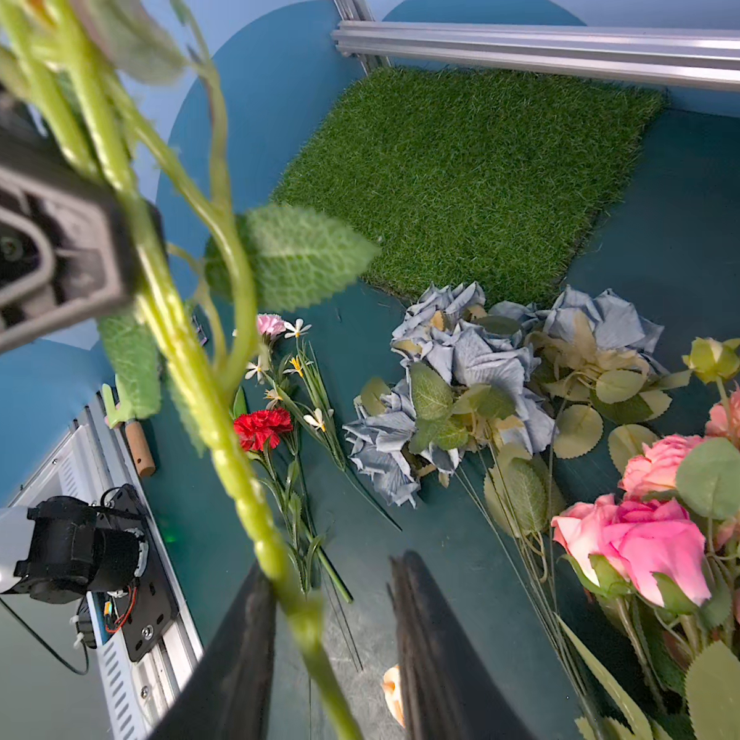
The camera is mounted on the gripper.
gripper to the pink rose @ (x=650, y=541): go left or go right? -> right
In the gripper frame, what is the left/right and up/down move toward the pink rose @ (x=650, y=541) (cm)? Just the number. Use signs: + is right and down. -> [19.1, 12.1]
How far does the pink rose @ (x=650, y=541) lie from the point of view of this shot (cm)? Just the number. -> 25.2
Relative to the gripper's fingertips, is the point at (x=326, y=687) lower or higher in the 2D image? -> Lower
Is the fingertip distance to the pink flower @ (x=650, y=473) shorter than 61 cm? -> Yes
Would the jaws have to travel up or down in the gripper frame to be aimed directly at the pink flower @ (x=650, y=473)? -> down
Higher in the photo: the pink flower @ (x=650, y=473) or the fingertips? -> The pink flower @ (x=650, y=473)
